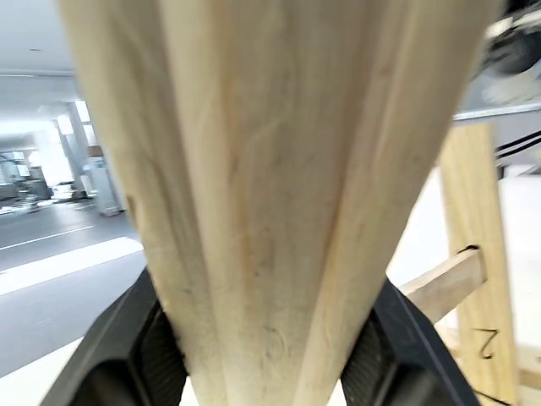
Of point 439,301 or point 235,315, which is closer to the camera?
point 235,315

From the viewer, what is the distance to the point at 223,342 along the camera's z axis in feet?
0.21

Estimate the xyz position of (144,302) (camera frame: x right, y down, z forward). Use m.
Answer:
(-0.032, 0.020, 0.065)

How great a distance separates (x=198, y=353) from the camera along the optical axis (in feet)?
0.22

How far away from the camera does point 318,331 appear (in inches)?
2.53

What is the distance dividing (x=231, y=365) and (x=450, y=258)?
183 mm

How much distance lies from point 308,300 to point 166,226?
0.04 m

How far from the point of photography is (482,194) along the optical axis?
0.566ft

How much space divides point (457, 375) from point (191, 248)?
65mm

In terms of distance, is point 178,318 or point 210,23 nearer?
point 210,23

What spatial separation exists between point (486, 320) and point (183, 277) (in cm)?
23.9

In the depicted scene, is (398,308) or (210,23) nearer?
(210,23)

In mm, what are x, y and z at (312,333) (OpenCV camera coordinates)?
(11, 28, 65)

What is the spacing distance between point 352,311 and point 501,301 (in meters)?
0.20

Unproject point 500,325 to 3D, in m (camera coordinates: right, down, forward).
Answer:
(0.172, 0.077, 0.190)

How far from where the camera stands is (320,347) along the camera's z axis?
66 millimetres

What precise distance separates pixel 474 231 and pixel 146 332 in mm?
215

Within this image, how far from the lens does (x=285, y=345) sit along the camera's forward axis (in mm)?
65

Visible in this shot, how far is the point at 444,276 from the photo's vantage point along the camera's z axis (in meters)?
0.17

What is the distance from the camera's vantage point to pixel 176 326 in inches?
2.57

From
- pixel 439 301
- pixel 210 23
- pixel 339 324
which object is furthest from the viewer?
pixel 439 301

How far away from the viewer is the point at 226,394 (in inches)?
2.98

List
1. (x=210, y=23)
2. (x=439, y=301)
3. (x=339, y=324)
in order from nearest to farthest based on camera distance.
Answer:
(x=210, y=23), (x=339, y=324), (x=439, y=301)
